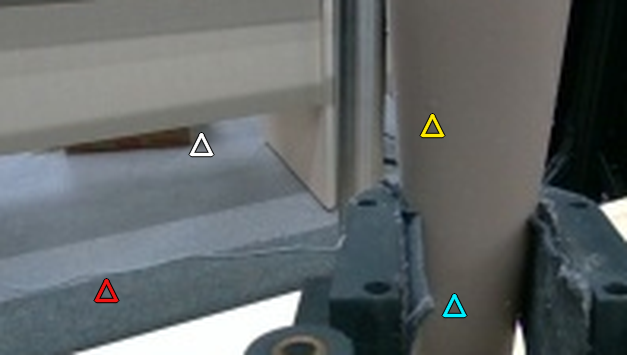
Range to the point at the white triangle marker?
2.301 m
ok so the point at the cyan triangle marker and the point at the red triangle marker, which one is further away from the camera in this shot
the point at the red triangle marker
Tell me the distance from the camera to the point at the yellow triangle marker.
0.086 m
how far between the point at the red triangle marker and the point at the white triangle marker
0.784 m
